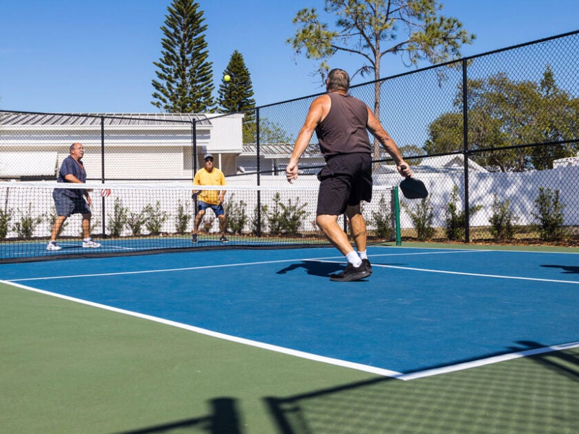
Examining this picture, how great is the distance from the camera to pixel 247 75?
2157 inches

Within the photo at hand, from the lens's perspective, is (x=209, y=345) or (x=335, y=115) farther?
(x=335, y=115)

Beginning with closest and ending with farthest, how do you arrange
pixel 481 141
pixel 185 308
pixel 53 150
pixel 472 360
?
pixel 472 360 → pixel 185 308 → pixel 53 150 → pixel 481 141

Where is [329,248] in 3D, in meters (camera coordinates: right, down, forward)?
(0.69, 0.54, 11.50)

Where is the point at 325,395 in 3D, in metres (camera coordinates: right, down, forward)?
(0.14, 0.73, 2.71)

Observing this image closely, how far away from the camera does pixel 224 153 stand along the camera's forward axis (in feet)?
99.5

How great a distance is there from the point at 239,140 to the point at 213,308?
25.7 meters

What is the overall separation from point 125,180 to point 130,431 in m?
17.5

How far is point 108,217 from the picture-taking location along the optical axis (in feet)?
58.6

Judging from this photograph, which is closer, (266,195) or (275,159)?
(266,195)

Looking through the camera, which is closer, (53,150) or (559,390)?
(559,390)

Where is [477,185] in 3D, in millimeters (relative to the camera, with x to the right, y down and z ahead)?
(5824, -989, 20686)

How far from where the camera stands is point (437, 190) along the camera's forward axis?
1833cm

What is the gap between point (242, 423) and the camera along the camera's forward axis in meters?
2.38

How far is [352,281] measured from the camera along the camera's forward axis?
644cm

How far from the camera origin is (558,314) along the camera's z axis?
454cm

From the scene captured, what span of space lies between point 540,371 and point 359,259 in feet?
11.4

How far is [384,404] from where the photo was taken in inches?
101

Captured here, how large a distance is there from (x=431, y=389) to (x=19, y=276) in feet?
20.0

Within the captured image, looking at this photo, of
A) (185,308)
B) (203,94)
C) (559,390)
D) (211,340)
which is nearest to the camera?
(559,390)

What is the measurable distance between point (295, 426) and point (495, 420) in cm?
72

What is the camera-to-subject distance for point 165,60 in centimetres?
4314

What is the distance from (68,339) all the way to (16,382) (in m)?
0.95
